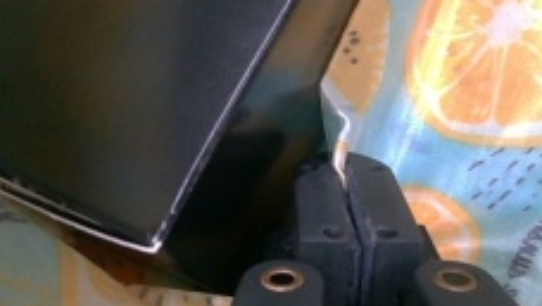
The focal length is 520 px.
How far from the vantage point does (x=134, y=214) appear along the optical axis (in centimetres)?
8.5

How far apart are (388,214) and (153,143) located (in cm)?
4.2

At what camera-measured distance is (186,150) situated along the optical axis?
0.09m

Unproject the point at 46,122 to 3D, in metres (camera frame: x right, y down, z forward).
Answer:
(-0.040, -0.005, 0.094)

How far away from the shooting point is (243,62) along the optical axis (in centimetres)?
9.0

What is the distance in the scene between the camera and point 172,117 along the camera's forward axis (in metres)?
0.09

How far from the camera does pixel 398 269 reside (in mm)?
80

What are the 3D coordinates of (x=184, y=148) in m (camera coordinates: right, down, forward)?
(-0.015, -0.001, 0.088)

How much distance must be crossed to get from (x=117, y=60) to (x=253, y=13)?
0.03 meters

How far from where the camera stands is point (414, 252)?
8.0 cm

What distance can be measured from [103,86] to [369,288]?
58 millimetres

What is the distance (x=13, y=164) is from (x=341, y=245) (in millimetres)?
60

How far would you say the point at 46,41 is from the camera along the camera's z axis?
3.90 inches

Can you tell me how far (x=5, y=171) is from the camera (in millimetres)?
94

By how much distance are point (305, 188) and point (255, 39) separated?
0.093 feet

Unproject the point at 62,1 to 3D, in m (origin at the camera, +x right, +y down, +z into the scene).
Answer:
(-0.040, -0.029, 0.101)

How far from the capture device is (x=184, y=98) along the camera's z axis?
0.09 m
